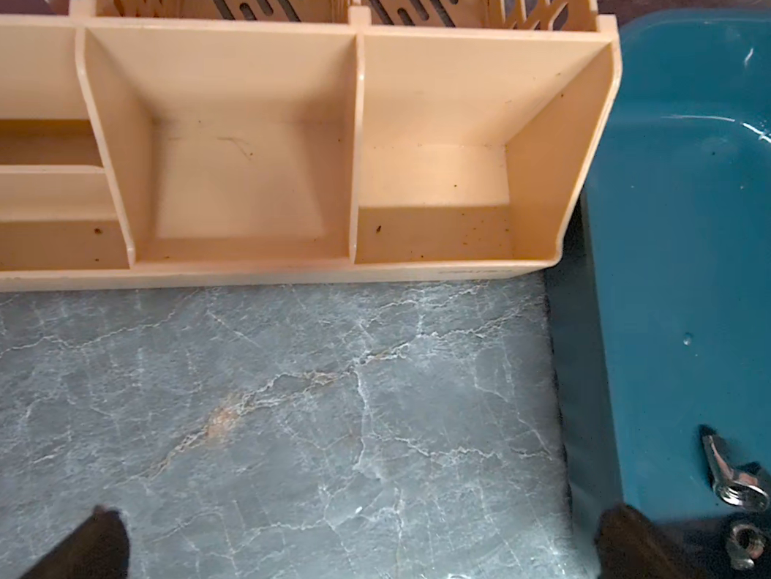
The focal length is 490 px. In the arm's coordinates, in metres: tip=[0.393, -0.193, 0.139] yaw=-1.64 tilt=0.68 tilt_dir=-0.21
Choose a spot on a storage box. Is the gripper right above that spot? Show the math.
Storage box: pixel (731, 273)
Spot straight below the gripper: (330, 435)
Gap right in the image ~ 0.205 m
Gap up in the image ~ 0.071 m
Image right, in the arm's axes = (cos(yaw), sin(yaw)) = (cos(-1.64), sin(-1.64)) = (-0.069, -0.998)
Image up, in the arm's axes = (-sin(yaw), cos(yaw)) = (0.998, -0.069)
Move = gap right * image right + gap up * image up = 0.205 * (-0.069, -0.998) + 0.071 * (0.998, -0.069) = (0.057, -0.209) m
New position = tip + move = (0.393, -0.193) + (0.057, -0.209) = (0.450, -0.402) m
Length of the move = sqrt(0.057**2 + (-0.209)**2) = 0.217 m
Lined up (within 0.02 m)? 0.217 >= 0.02, so no
